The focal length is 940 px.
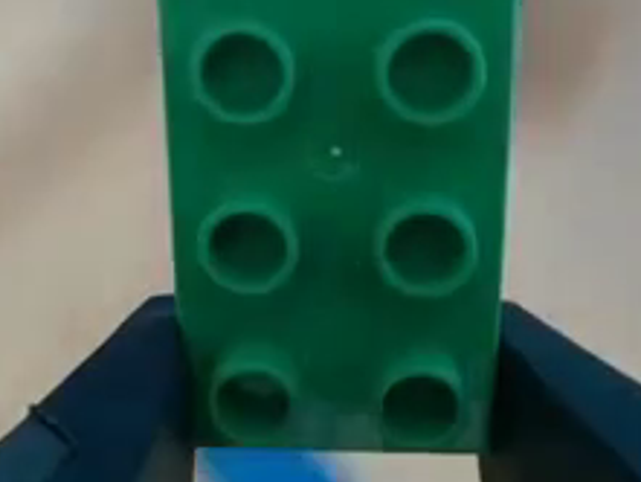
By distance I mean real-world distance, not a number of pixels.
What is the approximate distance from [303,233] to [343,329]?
1.0 centimetres

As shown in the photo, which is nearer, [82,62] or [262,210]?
[262,210]

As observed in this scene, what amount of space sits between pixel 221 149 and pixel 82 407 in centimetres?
2.5

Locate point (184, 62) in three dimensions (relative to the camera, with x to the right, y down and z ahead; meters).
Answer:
(-0.012, -0.016, 0.081)

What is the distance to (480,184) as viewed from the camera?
0.273 feet

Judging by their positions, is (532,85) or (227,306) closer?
(227,306)

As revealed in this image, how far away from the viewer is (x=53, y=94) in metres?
0.405

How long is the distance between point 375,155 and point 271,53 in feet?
0.042

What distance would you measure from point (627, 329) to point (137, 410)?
0.356m

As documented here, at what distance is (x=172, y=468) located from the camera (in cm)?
8.4

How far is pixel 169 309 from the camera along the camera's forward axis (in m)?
0.102

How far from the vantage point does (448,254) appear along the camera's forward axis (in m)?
0.086

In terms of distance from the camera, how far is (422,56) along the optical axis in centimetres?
7.9

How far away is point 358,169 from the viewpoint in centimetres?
8.3

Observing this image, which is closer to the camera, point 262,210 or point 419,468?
point 262,210

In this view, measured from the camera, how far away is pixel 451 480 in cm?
35.7

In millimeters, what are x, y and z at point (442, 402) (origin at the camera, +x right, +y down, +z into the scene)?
(11, 15, 92)

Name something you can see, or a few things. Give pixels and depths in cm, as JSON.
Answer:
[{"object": "green block", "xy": [337, 94], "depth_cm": 8.1}]
